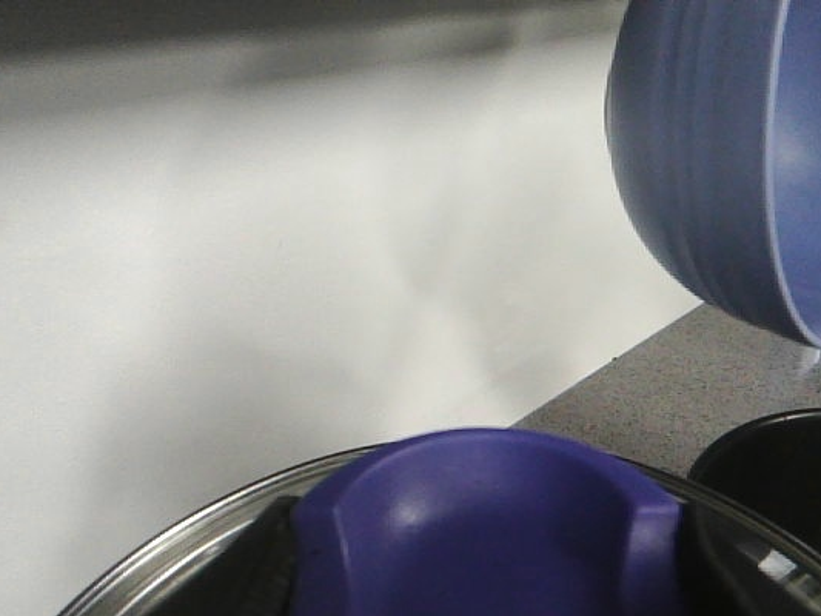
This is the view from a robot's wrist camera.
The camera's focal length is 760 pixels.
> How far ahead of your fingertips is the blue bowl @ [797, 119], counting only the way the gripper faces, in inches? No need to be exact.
It's 8 in.
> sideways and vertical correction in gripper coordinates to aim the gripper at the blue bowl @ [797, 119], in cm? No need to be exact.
Aligning the claw with the blue bowl @ [797, 119] in the end effector's frame takes 12 cm to the right and 5 cm up.
